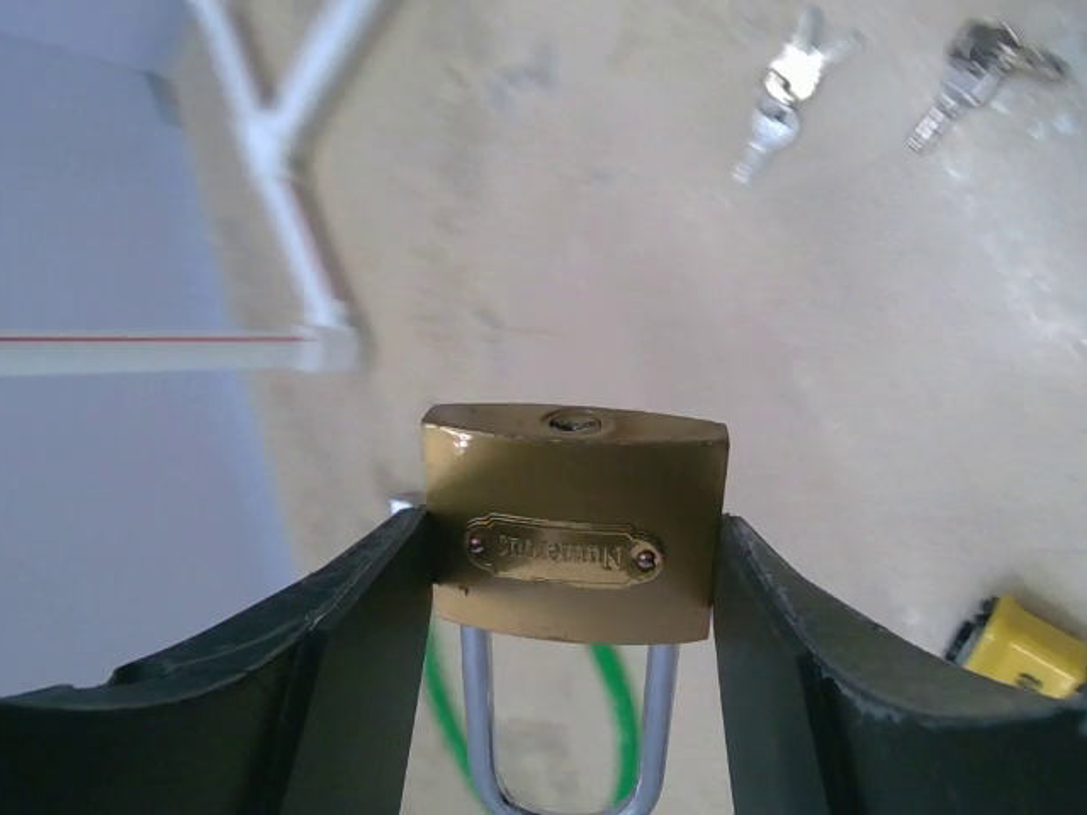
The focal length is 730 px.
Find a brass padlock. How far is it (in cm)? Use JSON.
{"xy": [574, 491], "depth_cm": 13.2}
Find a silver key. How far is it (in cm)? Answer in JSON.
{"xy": [991, 55], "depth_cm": 27.3}
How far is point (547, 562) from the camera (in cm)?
13.7
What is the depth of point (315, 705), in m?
0.08
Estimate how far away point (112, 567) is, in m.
0.60
